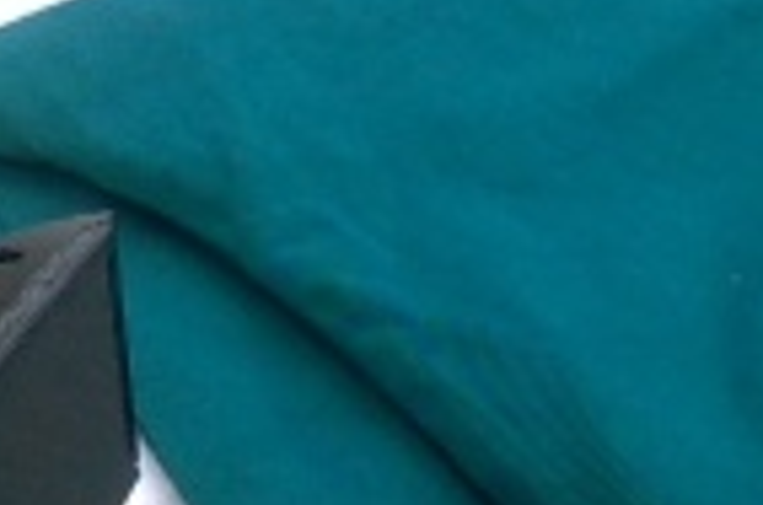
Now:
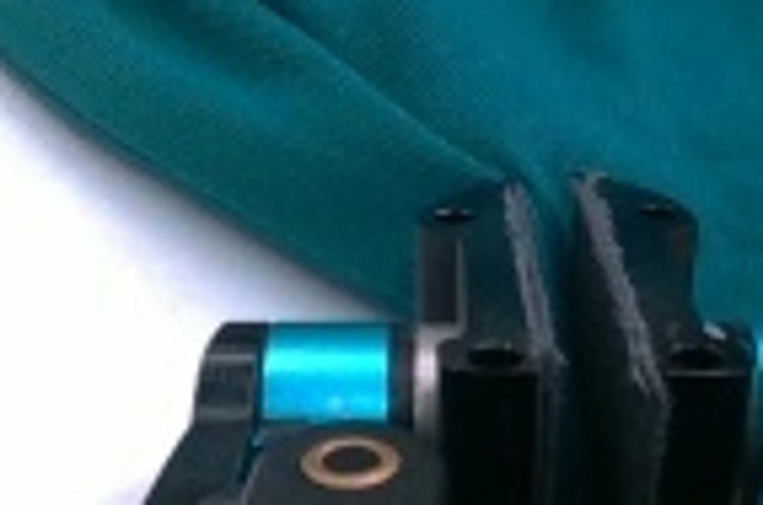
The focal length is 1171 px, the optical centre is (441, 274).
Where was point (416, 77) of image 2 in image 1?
[632, 467]
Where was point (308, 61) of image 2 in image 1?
[546, 465]
